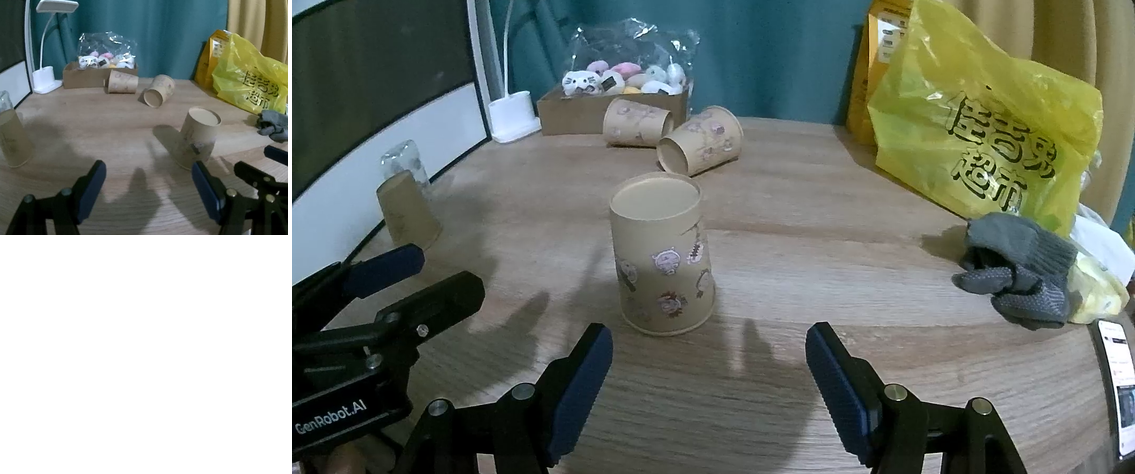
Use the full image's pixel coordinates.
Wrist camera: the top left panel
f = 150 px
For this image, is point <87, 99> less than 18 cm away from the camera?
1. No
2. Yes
1
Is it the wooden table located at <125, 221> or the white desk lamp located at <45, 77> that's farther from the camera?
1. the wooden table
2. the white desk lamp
2
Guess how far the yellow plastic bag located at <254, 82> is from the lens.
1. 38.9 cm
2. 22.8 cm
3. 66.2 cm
1
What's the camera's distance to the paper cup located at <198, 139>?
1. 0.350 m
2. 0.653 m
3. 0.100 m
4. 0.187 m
4
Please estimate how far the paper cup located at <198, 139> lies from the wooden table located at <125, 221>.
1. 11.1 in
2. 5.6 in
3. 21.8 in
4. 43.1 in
2
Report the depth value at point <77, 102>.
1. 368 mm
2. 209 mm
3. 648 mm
1
